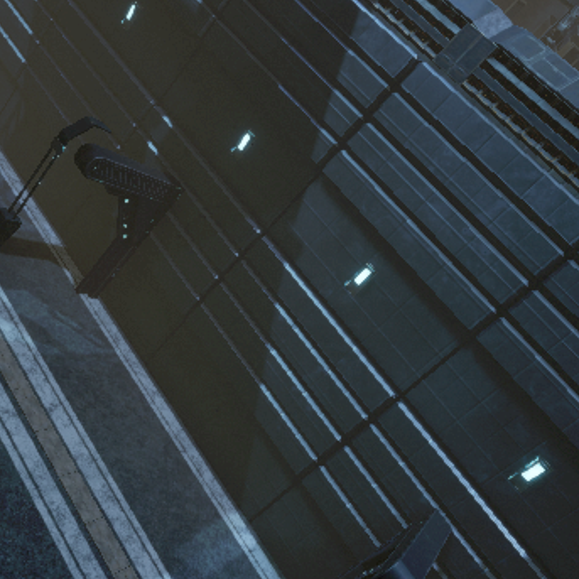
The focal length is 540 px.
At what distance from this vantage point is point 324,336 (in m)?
14.5

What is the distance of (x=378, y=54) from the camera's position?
1446cm

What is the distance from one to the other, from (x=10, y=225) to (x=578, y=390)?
13949 millimetres

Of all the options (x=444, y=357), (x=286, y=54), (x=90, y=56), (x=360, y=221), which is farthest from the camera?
(x=90, y=56)

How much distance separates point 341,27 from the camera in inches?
590

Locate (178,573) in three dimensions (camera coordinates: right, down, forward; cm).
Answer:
(-263, 670, 1216)

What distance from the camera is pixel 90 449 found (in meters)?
13.1

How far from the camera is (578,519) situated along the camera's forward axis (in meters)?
11.7

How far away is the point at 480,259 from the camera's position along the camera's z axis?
12.9 meters

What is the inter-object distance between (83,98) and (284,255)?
9.75 meters

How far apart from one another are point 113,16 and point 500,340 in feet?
53.8

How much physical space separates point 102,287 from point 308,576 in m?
11.0

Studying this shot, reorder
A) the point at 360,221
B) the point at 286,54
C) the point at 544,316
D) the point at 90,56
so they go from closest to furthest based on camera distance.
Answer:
the point at 544,316 → the point at 360,221 → the point at 286,54 → the point at 90,56

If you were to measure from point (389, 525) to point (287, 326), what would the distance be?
229 inches

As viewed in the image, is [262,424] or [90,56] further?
[90,56]

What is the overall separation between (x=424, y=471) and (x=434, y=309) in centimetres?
400

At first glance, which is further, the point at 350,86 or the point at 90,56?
the point at 90,56

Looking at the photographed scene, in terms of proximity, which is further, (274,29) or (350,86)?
(274,29)

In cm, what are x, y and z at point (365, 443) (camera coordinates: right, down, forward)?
(196, 400, 1371)

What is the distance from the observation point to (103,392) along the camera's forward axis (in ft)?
49.3

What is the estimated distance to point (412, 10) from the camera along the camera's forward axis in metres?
14.6

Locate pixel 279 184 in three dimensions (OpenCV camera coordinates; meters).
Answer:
(-0.30, -2.93, 15.70)

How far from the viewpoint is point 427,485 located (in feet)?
42.5
